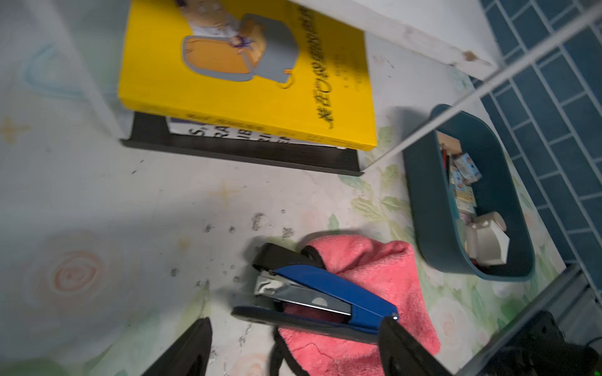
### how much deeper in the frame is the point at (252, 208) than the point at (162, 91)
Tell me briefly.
9.5cm farther.

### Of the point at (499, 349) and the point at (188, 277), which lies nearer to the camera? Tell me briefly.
The point at (188, 277), by the look of it.

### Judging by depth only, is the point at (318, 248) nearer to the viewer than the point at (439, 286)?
yes

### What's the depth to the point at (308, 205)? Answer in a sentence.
The depth is 26.7cm.

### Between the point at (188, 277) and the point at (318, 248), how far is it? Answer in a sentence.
It comes to 13.2cm.

